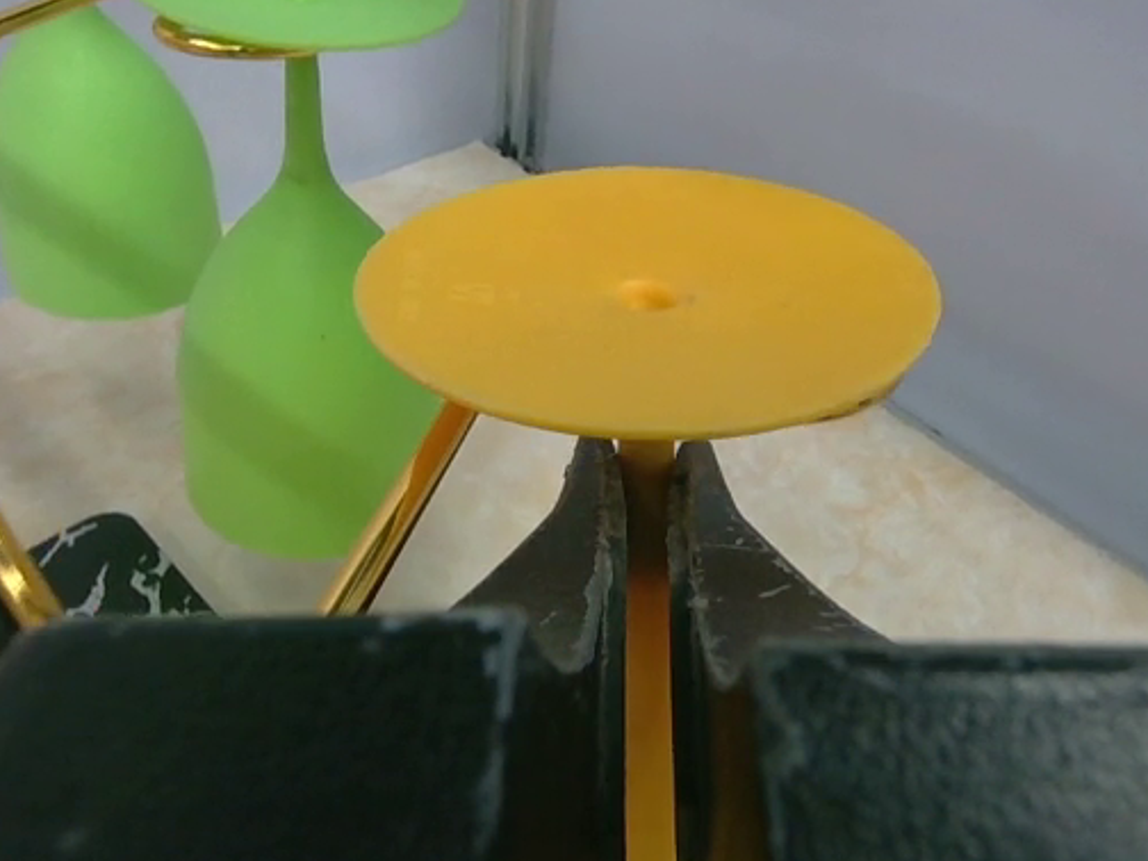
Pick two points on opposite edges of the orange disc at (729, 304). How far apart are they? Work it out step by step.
True span ≈ 7.0 cm
Edge pixels: (358, 304), (939, 304)
Span in pixels = 939 − 358 = 581 px
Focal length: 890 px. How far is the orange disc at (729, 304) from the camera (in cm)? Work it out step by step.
Depth = focal length × true span ÷ span in pixels = 890 × 7.0 ÷ 581 = 10.7 cm
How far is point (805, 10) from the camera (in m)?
0.56
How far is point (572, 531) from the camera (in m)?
0.10
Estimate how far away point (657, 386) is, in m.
0.10
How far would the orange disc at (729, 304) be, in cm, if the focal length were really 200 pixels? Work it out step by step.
Depth = focal length × true span ÷ span in pixels = 200 × 7.0 ÷ 581 = 2.4 cm
